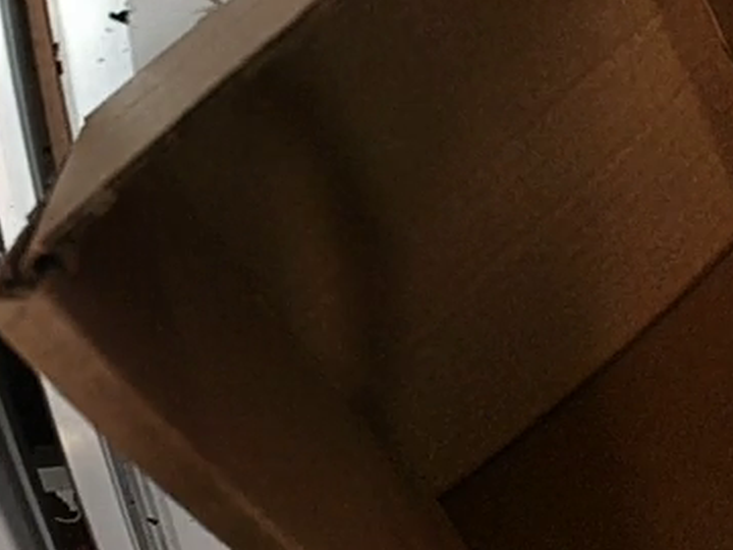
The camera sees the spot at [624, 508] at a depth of 11.4 cm.
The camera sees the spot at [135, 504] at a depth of 13.3 cm.
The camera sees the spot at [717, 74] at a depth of 12.4 cm.
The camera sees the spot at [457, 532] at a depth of 13.0 cm.
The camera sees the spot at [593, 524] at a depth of 11.6 cm.
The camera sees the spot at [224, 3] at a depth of 9.4 cm.
